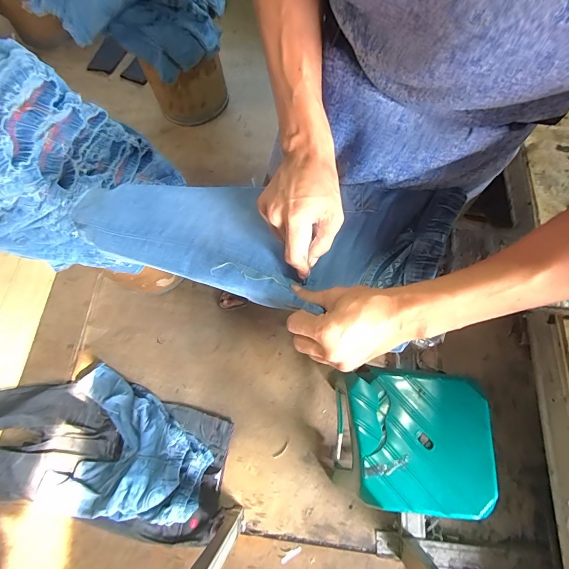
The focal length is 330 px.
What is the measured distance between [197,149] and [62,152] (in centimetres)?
111.4

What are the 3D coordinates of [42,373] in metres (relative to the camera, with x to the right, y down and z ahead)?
(-0.970, 0.358, 1.329)

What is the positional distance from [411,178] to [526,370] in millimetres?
1126

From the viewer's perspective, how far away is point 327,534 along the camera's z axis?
1.063 m

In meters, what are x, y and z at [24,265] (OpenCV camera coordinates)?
(-1.194, -0.086, 1.525)

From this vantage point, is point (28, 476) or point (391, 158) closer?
point (391, 158)

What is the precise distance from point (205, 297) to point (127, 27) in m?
1.090

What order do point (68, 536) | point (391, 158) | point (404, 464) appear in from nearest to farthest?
point (391, 158)
point (404, 464)
point (68, 536)

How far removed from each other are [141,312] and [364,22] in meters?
1.366

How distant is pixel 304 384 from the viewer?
1.237m

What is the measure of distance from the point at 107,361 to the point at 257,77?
1.634 metres

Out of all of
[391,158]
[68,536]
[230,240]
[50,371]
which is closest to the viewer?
[391,158]

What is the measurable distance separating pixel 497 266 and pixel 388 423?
21.80 inches

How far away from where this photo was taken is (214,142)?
1716 mm

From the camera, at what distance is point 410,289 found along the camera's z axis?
33.0 cm

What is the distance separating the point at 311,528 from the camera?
1.073 meters

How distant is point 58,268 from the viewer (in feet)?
3.210

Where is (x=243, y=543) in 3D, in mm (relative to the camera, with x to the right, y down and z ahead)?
(-133, 834, 1061)

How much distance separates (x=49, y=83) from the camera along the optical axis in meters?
0.619

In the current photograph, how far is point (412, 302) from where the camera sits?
1.055 ft

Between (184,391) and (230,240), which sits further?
(184,391)

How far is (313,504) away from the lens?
1089 millimetres

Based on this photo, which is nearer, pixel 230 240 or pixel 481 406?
pixel 230 240
